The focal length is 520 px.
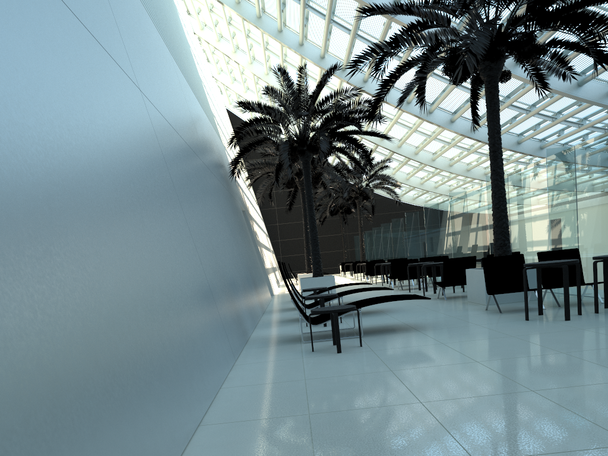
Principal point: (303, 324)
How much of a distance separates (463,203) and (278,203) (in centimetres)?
2608

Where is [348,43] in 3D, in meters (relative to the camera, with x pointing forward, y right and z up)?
(18.05, 1.56, 9.79)

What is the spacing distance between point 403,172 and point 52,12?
31.5 meters

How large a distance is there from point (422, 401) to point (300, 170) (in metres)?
18.0

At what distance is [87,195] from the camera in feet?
9.94

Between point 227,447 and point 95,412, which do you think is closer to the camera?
point 95,412

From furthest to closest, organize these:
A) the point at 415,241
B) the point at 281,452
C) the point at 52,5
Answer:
the point at 415,241
the point at 52,5
the point at 281,452

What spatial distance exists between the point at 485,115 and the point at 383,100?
36.8ft

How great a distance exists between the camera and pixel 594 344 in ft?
17.0

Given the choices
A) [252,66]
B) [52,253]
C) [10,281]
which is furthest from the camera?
[252,66]

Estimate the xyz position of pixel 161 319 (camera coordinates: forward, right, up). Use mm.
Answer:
(3699, -1016, 33)

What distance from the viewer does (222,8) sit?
21.5m

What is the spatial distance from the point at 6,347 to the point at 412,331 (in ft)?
19.8

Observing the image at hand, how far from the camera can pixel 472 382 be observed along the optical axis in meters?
4.20

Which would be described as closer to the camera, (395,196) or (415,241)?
(415,241)

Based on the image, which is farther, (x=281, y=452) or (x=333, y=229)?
(x=333, y=229)

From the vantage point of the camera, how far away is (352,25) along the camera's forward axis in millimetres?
16742

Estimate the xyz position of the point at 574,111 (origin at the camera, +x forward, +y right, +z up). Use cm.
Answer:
(1671, 873, 686)

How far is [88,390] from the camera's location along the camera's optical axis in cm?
224

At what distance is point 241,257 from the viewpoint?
11.4m

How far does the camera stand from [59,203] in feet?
8.47

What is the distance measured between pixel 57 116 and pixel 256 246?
1628cm

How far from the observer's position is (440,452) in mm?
2814
